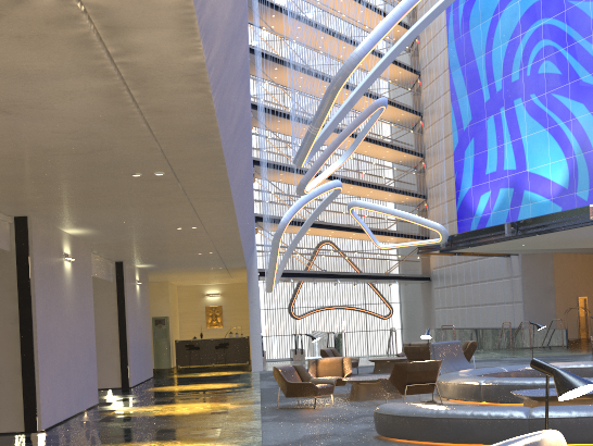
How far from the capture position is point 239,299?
4285cm

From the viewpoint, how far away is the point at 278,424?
46.7 feet

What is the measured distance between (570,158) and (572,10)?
5029 millimetres

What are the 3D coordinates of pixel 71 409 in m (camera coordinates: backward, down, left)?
(-17.36, 3.41, 4.14)

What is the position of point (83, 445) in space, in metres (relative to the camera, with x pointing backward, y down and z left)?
(-12.89, 3.03, 2.92)

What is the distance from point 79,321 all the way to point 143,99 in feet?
37.5

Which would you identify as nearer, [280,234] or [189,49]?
[189,49]

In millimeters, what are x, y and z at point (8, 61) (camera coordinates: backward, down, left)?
(-6875, -1130, 2032)

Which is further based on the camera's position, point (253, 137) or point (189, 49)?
point (253, 137)

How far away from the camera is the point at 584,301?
160 feet

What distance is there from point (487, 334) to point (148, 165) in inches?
1635

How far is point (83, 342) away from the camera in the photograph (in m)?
19.0

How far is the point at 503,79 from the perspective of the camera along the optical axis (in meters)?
38.3

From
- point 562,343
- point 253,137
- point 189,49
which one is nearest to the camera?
point 189,49

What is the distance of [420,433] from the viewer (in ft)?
36.6

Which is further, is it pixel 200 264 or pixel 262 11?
pixel 262 11

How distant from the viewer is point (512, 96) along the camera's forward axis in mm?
37745

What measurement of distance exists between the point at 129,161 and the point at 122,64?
4.03m

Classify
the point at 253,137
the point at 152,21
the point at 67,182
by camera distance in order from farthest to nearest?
the point at 253,137, the point at 67,182, the point at 152,21

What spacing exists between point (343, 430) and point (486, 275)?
38888 mm

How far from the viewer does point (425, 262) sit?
60013 mm

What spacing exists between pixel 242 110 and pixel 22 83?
391cm

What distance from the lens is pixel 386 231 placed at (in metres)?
55.5
